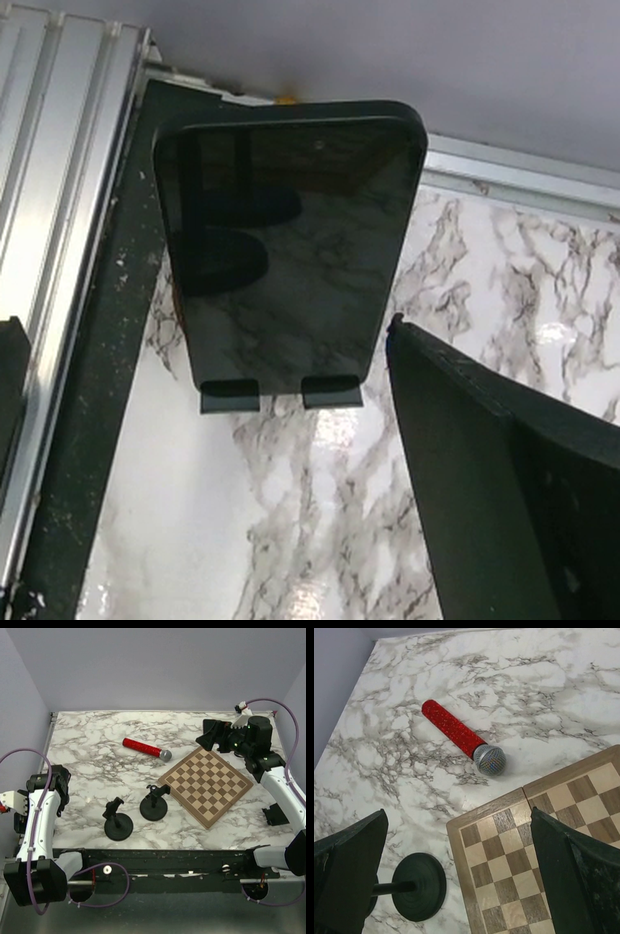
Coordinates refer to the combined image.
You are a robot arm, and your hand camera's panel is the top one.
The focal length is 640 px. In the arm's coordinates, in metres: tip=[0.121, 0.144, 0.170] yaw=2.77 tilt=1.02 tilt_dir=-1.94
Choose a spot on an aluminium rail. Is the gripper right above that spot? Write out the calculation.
Aluminium rail: pixel (17, 187)
Going straight down, the gripper lands at: (215, 344)
Offset right in the picture ≈ -0.102 m
Offset up in the picture ≈ 0.079 m
Picture right, in the arm's axes = (cos(yaw), sin(yaw)) = (cos(2.77), sin(2.77)) = (-0.932, 0.363)
Picture up, in the arm's axes = (-sin(yaw), cos(yaw)) = (-0.363, -0.932)
Move = offset right * picture right + offset up * picture up = -0.102 * (-0.932, 0.363) + 0.079 * (-0.363, -0.932) = (0.066, -0.111) m
Goal = tip + move = (0.121, 0.144) + (0.066, -0.111) = (0.187, 0.033) m
Length of the move = sqrt(0.066^2 + (-0.111)^2) = 0.129 m
Lined up (within 0.02 m)? 0.129 >= 0.02, so no
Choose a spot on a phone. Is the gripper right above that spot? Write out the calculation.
Phone: pixel (285, 253)
Going straight down, the gripper lands at: (215, 344)
Offset right in the picture ≈ 0.023 m
Offset up in the picture ≈ 0.027 m
Picture right, in the arm's axes = (cos(yaw), sin(yaw)) = (cos(2.77), sin(2.77)) = (-0.932, 0.363)
Picture up, in the arm's axes = (-sin(yaw), cos(yaw)) = (-0.363, -0.932)
Move = offset right * picture right + offset up * picture up = 0.023 * (-0.932, 0.363) + 0.027 * (-0.363, -0.932) = (-0.031, -0.017) m
Goal = tip + move = (0.121, 0.144) + (-0.031, -0.017) = (0.090, 0.127) m
Length of the move = sqrt((-0.031)^2 + (-0.017)^2) = 0.035 m
Lined up (within 0.02 m)? 0.035 >= 0.02, so no
